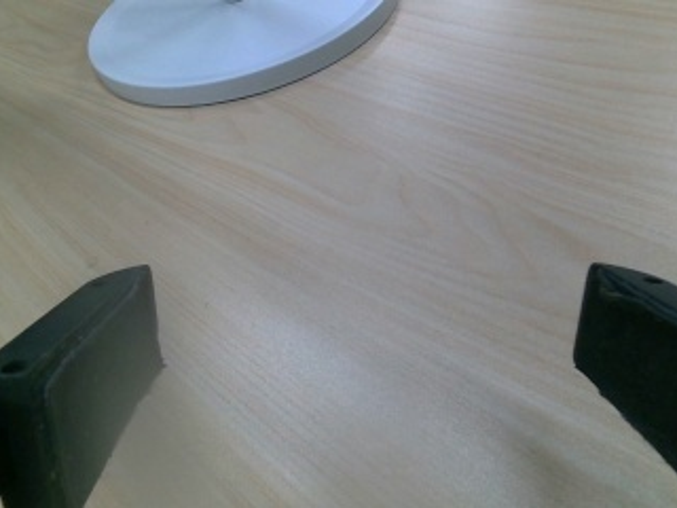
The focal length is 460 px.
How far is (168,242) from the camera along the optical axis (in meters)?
0.190

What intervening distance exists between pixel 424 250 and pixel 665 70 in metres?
0.141

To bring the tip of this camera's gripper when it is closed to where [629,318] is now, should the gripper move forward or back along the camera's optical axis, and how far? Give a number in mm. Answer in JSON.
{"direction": "back", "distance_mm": 34}

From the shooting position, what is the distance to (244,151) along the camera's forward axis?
0.218 meters

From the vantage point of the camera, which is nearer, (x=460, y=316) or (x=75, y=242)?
(x=460, y=316)

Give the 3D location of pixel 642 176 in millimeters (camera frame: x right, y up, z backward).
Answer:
(110, 28, -170)

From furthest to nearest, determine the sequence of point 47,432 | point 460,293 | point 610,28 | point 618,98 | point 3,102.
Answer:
point 3,102
point 610,28
point 618,98
point 460,293
point 47,432

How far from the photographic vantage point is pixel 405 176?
0.622 feet

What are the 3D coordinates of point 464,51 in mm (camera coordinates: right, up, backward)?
(64, 103, -236)

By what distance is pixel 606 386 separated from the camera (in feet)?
0.286

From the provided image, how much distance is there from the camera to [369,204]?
0.184 meters

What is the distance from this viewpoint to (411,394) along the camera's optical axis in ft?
0.446

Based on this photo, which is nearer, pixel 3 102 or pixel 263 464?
pixel 263 464

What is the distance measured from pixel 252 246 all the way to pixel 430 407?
90 mm

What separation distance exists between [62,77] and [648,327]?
350 millimetres

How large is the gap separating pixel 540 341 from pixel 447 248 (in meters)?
0.044

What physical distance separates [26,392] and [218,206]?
0.147 meters

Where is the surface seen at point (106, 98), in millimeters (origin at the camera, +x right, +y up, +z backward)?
(-139, 93, -271)

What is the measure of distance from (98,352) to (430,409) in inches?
3.69

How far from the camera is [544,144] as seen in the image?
18.7cm

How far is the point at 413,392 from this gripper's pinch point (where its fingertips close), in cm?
4.5

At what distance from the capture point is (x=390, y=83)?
0.755 feet

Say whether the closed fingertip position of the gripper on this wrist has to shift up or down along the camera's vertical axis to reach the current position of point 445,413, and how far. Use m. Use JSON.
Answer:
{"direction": "down", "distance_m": 0.039}

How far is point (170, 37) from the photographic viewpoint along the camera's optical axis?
0.935ft

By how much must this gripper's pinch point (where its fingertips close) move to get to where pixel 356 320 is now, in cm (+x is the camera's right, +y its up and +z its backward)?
(0.0, -1.6, -4.1)

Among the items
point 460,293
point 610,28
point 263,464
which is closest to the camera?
point 263,464

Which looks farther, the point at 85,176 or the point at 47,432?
the point at 85,176
